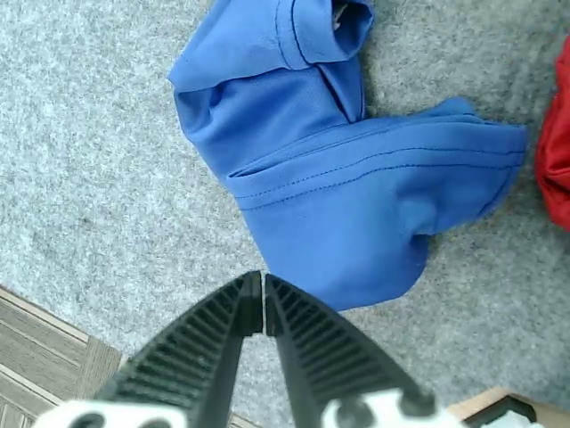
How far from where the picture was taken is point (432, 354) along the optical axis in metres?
0.224

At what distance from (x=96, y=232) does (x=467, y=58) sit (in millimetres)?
250

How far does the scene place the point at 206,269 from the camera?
0.257 m

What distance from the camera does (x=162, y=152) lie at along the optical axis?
0.257 metres

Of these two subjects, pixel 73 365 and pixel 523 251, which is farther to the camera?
pixel 73 365

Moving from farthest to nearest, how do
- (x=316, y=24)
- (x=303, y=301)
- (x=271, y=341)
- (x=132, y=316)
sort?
(x=132, y=316) > (x=271, y=341) > (x=316, y=24) > (x=303, y=301)

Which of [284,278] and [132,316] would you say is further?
[132,316]

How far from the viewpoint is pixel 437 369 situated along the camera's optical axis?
22.4 cm

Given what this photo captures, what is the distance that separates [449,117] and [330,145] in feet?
0.171

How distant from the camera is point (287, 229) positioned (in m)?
0.201

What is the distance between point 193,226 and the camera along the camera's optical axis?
25.7cm

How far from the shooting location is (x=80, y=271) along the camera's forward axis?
11.17 inches

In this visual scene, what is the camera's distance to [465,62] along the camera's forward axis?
0.670ft

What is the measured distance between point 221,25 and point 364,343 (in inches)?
6.24

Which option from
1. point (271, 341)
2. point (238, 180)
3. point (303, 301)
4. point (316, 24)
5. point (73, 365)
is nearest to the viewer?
point (303, 301)

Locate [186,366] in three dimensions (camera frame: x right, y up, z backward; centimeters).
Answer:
(-2.1, -3.3, -8.7)

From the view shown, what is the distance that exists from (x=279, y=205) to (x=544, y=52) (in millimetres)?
148

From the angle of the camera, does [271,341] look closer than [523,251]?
No

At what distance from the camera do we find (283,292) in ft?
0.407

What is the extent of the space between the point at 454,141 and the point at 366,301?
0.085 meters

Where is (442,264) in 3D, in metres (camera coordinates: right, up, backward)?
(0.086, -0.027, -0.219)

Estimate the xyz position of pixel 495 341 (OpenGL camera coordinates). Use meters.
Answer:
(0.112, -0.067, -0.213)

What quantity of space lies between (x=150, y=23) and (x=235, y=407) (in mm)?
249
